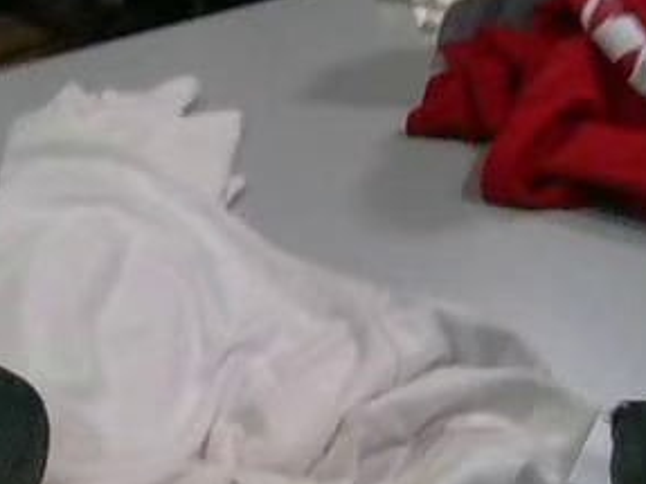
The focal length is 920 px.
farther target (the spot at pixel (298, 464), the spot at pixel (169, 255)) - The spot at pixel (169, 255).
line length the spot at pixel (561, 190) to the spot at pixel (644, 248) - 0.056 meters.
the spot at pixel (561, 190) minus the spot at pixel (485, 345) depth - 0.153 meters.
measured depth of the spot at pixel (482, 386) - 0.286 meters.
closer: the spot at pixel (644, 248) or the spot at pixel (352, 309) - The spot at pixel (352, 309).
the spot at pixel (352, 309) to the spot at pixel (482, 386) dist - 0.083 meters.
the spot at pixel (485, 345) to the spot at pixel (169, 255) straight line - 0.150 meters.
